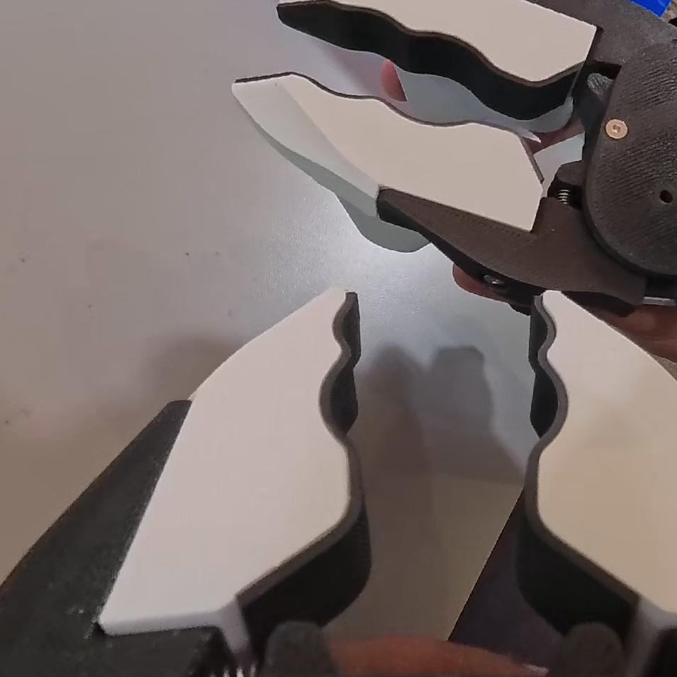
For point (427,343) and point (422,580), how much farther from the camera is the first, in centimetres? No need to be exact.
6
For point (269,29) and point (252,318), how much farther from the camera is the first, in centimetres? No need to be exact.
9
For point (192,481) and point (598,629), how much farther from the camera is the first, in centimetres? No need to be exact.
3
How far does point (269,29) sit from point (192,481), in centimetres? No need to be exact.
30
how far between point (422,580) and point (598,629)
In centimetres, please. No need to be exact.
15
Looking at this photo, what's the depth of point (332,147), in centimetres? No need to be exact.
15
